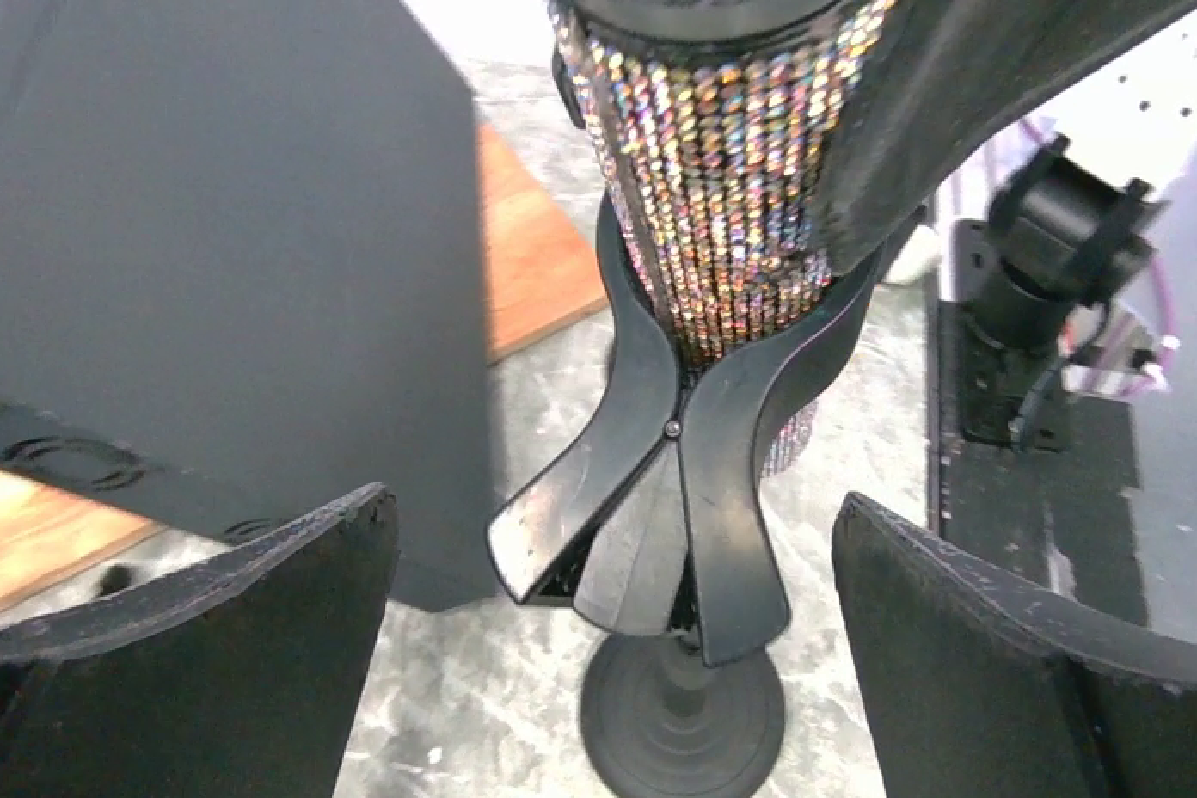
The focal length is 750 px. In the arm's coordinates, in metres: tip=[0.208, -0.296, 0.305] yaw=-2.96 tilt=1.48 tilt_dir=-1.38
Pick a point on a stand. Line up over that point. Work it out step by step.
Stand: pixel (676, 518)
Where the gripper would land: (614, 504)
Error right in the image ≈ 0.012 m
Error up in the image ≈ -0.017 m
Image right, in the arm's axes = (cos(yaw), sin(yaw)) = (cos(-2.96), sin(-2.96)) = (-0.984, -0.181)
Image up, in the arm's axes = (-sin(yaw), cos(yaw)) = (0.181, -0.984)
Move = error right × image right + error up × image up = 0.012 × (-0.984, -0.181) + (-0.017) × (0.181, -0.984) = (-0.015, 0.015) m
Target = tip + move = (0.208, -0.296) + (-0.015, 0.015) = (0.193, -0.281) m
Distance to move = √((-0.015)² + 0.015²) = 0.021 m
Already lined up (within 0.02 m)? 0.021 ≥ 0.02, so no
